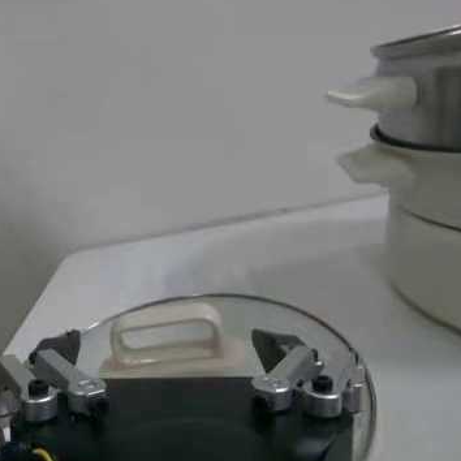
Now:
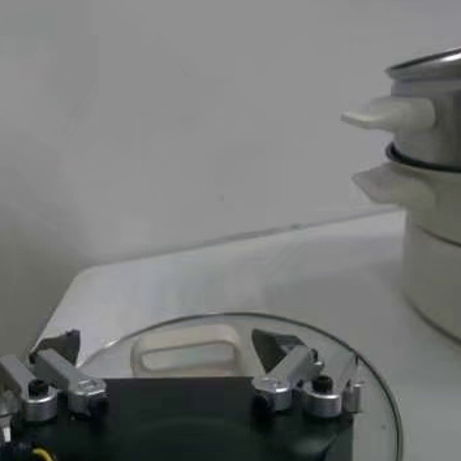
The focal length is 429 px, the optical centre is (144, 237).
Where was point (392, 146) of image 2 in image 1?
[376, 127]
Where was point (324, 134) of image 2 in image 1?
[314, 118]
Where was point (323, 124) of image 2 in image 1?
[313, 108]
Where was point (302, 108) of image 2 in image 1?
[292, 92]
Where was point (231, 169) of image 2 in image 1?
[220, 154]
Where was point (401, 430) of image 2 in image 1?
[377, 407]
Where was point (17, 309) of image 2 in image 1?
[6, 293]
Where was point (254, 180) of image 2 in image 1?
[243, 164]
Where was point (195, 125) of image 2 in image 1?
[184, 108]
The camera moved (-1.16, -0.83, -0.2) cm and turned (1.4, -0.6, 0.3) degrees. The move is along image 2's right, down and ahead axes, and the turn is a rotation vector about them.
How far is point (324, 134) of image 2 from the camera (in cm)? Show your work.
Match in image 1: (314, 118)
Lens distortion: small
With the camera's turn undone = (314, 118) rotated by (-1.4, 0.6, -0.3) degrees = (317, 128)
Disparity in x = 317 − 324 = -7 px, too small to triangulate
Estimated depth ≈ 63.1 cm
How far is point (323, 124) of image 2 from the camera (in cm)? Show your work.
Match in image 1: (313, 108)
Lens distortion: small
With the camera's turn undone = (313, 108) rotated by (-1.4, 0.6, -0.3) degrees = (316, 118)
Disparity in x = 316 − 323 = -7 px, too small to triangulate
Estimated depth ≈ 62.7 cm
